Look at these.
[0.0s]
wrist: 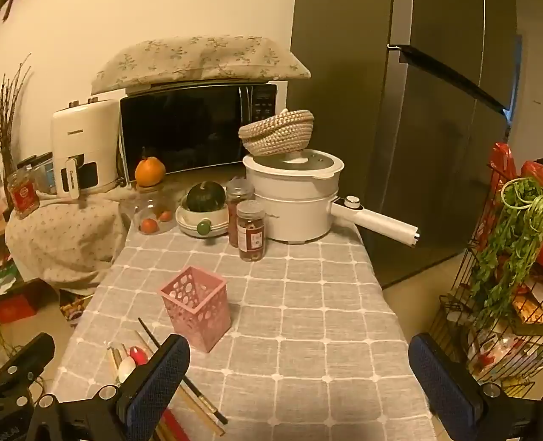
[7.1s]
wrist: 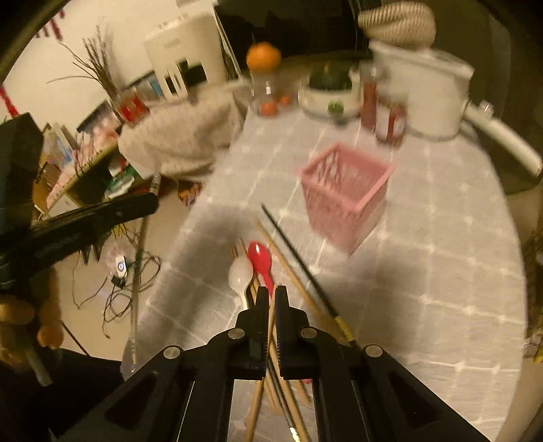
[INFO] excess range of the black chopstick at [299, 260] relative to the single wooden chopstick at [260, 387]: 3.0 inches
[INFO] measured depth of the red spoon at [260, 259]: 10.3 inches
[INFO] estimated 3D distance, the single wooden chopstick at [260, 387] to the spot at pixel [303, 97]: 20.8 inches
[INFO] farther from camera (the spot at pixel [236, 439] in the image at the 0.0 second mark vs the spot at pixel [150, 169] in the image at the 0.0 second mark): The spot at pixel [150, 169] in the image at the 0.0 second mark
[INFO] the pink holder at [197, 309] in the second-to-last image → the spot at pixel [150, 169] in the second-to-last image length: 16.1 inches
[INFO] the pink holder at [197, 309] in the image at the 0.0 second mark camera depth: 11.9 inches
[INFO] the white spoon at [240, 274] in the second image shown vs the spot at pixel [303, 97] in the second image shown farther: The spot at pixel [303, 97] in the second image shown
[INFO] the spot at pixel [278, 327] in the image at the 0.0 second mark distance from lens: 15.5 inches
